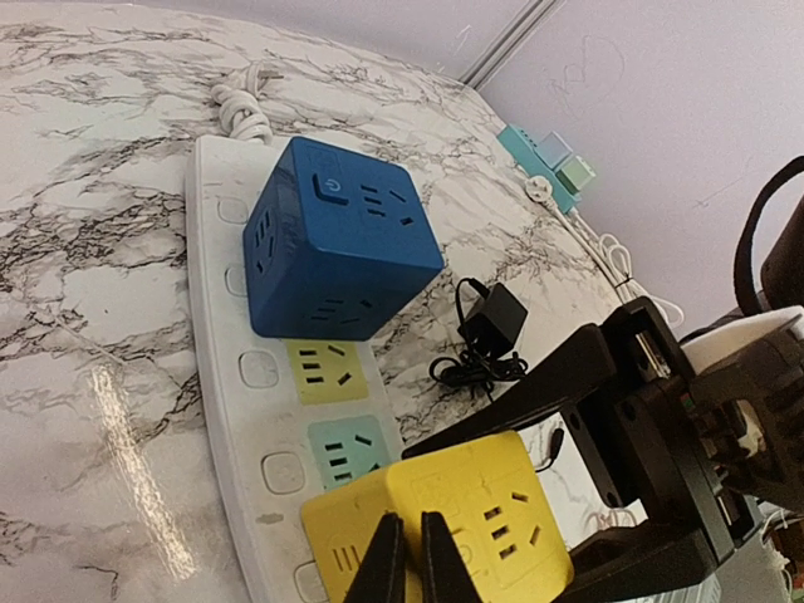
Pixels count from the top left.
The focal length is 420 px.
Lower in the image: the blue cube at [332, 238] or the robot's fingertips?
the robot's fingertips

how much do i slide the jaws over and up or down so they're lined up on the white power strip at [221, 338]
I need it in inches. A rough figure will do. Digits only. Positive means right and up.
[-3, 0]

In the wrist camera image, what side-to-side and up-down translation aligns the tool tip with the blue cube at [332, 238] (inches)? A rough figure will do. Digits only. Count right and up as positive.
[-1, 2]

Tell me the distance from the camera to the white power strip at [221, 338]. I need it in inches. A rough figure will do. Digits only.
6

